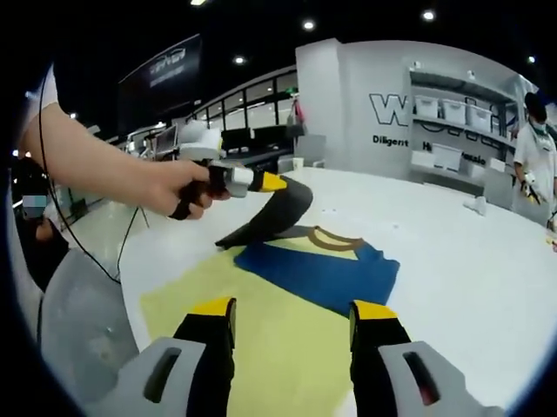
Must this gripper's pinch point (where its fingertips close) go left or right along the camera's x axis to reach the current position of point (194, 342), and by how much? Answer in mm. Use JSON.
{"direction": "left", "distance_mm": 51}

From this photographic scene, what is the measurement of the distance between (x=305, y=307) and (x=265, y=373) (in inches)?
4.85

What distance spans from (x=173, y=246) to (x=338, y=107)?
259.7cm

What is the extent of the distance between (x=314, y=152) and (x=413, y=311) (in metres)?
2.487

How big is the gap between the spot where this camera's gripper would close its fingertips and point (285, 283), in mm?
192

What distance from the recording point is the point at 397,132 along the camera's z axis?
2.050 metres

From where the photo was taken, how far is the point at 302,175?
3.402ft

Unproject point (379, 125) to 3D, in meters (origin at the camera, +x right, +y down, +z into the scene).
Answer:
(1.277, -1.310, 2.168)

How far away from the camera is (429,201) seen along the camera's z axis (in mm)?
606

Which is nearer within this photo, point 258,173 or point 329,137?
point 258,173

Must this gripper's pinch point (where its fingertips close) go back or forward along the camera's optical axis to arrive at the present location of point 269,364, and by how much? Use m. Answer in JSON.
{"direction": "forward", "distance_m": 0.049}

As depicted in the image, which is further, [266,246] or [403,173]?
[403,173]

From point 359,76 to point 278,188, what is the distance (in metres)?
2.811

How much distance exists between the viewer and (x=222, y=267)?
358 millimetres

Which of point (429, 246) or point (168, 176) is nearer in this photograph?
point (168, 176)

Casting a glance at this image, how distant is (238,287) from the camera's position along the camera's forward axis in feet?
1.003

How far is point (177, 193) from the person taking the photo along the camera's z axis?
0.231 meters

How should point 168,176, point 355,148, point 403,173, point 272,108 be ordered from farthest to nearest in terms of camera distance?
point 272,108 > point 355,148 > point 403,173 > point 168,176

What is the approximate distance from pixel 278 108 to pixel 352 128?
1927mm

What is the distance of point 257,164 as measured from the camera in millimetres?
2412

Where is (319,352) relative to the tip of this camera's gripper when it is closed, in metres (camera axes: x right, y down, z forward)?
(0.028, 0.118, 0.061)

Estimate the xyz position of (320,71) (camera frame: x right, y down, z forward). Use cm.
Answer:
(46.1, -214.3, 205.3)

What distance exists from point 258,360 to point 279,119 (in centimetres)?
416.6

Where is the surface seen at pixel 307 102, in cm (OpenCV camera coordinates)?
(27.9, -174.0, 240.4)

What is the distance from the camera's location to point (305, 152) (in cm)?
254.2

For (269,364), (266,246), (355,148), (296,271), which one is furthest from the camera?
(355,148)

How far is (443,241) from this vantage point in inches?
14.20
